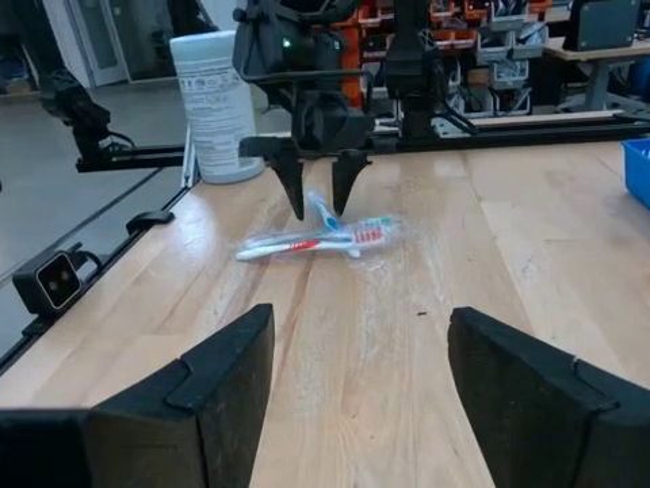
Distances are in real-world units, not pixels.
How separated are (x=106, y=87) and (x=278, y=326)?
581.5 cm

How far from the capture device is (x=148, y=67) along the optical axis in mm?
4925

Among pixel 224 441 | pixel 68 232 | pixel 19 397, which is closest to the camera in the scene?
pixel 224 441

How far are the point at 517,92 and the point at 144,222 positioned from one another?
201.7 cm

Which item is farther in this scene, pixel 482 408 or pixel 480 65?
pixel 480 65

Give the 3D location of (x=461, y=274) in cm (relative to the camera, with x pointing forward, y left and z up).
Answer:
(40.3, -12.4, -2.8)

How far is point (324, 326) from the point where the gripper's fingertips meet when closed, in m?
0.255

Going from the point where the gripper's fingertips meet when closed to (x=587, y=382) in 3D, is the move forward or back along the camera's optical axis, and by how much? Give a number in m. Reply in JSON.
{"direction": "back", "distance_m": 0.043}

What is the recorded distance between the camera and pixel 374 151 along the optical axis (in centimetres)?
71.4

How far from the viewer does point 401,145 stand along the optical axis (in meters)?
0.714

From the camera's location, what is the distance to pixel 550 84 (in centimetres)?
281.5

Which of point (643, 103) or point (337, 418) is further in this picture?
point (643, 103)

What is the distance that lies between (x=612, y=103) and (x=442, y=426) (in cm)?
381.7

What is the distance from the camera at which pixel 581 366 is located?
7.3 cm

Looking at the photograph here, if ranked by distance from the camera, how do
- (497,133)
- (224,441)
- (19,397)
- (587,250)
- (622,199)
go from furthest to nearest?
(497,133) → (622,199) → (587,250) → (19,397) → (224,441)

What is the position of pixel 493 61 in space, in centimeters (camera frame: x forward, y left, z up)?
(203.7, -77.9, 84.3)

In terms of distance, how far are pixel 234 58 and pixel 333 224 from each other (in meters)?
0.199

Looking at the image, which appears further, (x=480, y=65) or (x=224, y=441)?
(x=480, y=65)

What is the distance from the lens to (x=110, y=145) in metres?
0.821

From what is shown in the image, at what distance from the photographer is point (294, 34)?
1.375 ft

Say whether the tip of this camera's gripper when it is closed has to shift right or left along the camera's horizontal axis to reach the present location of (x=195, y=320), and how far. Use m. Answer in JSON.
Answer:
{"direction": "left", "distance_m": 0.122}

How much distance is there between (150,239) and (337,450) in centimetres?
37.2

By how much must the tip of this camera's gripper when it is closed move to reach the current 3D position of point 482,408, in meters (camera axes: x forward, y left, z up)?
(-0.021, -0.023, -0.014)

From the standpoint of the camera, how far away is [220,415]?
2.57 inches

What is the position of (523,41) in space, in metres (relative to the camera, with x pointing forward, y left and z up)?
(1.977, -0.891, 0.910)

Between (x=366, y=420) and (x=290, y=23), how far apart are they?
1.174 ft

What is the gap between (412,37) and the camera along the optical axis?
25.11 inches
